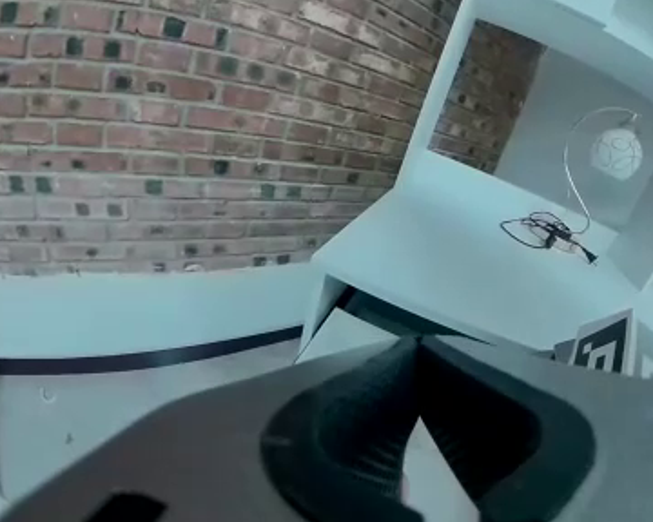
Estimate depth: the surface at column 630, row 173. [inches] Roughly 14.3 inches.
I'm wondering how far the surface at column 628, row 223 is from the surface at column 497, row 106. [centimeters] Roughly 72.6 centimeters.
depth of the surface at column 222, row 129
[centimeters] Roughly 62.4 centimeters.
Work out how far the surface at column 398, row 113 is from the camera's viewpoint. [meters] Roughly 0.759 meters.
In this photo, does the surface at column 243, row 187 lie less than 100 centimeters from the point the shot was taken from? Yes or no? Yes.
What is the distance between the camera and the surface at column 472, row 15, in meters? Roughly 0.434 meters.
